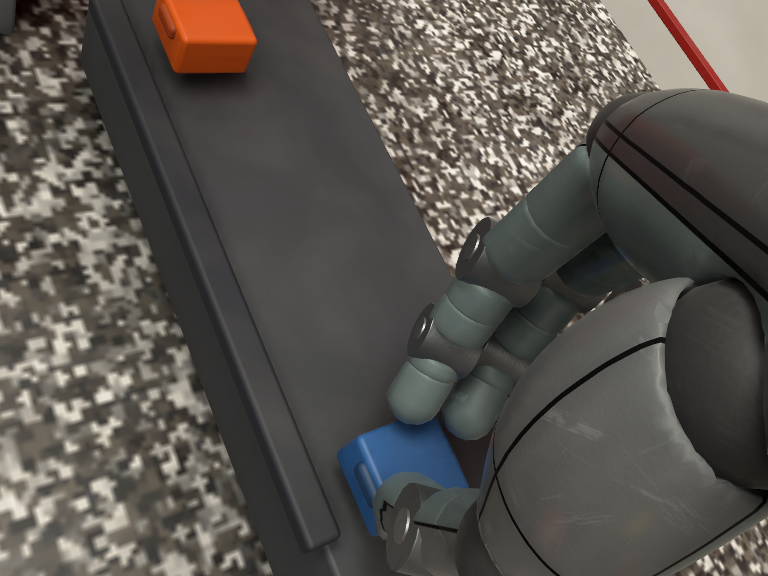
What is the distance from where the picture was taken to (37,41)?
0.326 m

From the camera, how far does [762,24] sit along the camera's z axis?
57.26 inches

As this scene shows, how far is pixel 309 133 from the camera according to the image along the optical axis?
293mm

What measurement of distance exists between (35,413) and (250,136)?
0.428ft

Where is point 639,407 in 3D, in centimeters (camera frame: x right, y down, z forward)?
(3.1, 1.5, 8.5)

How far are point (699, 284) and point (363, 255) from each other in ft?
0.615

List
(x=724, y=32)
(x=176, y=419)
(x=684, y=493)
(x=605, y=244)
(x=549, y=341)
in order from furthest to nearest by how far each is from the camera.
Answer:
(x=724, y=32), (x=176, y=419), (x=549, y=341), (x=605, y=244), (x=684, y=493)

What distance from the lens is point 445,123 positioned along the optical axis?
437mm

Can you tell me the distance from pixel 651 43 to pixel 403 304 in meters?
1.630

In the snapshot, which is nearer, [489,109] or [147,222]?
[147,222]

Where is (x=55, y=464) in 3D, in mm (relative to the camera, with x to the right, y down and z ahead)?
(-115, 62, 245)

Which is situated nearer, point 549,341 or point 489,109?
point 549,341

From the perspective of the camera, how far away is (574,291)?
193 millimetres

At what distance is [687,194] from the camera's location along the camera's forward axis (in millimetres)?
98

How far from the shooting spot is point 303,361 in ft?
0.787

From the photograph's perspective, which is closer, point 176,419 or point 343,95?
point 176,419

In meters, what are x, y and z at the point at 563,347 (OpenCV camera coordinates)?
(0.025, 0.008, 0.097)

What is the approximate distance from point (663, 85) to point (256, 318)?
5.426 ft

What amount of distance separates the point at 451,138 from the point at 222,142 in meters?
0.197

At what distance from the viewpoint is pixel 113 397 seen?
0.264 m

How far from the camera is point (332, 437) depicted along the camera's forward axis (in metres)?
0.231

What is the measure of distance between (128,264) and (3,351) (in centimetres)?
6.0

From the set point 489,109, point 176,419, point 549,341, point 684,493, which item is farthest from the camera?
point 489,109
